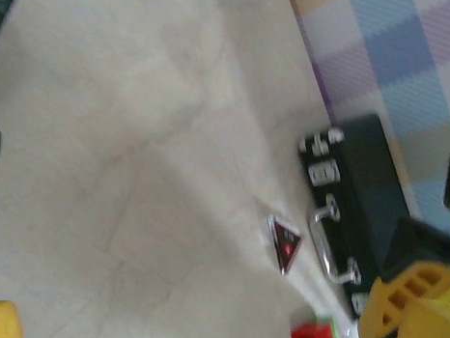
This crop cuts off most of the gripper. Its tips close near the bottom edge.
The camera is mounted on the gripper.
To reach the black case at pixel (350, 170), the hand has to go right.
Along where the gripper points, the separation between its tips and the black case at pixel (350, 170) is 15.1in.
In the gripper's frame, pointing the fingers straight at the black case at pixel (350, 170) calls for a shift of 7.5in right and 5.4in down.
